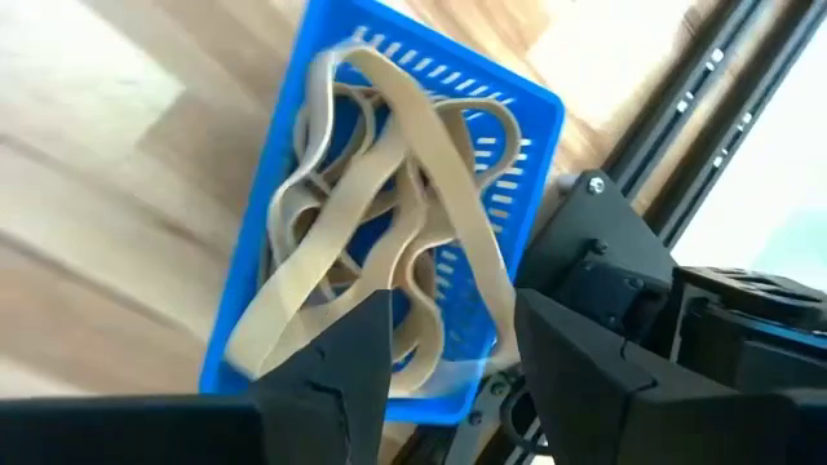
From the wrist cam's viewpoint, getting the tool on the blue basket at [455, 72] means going up.
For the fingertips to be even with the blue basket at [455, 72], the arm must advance 84 mm.
